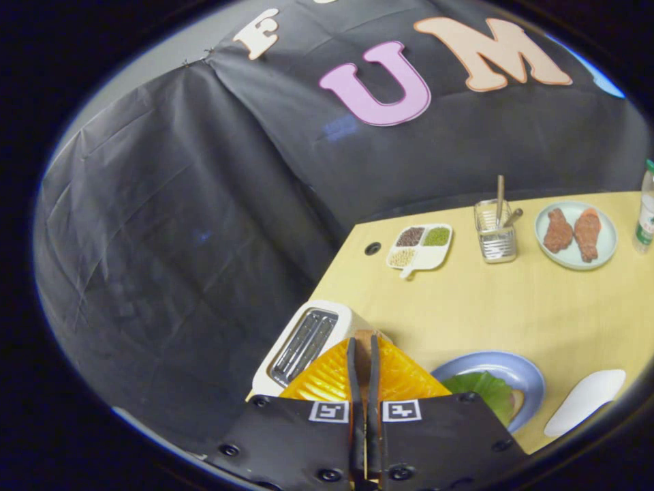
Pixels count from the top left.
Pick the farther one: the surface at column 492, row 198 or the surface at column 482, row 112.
The surface at column 492, row 198
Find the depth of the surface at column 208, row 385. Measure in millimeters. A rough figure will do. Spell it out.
Five hundred ninety-nine millimetres
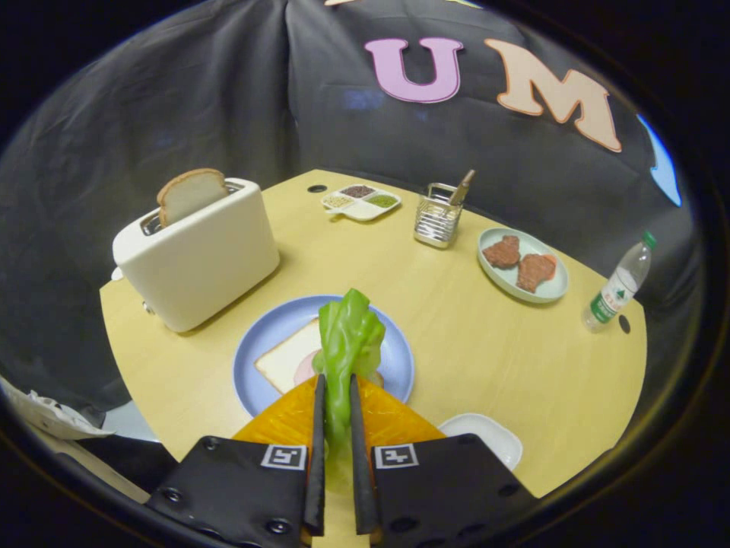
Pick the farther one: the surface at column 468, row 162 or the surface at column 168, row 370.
The surface at column 468, row 162
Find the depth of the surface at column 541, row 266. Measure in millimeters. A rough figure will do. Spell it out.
Four hundred five millimetres
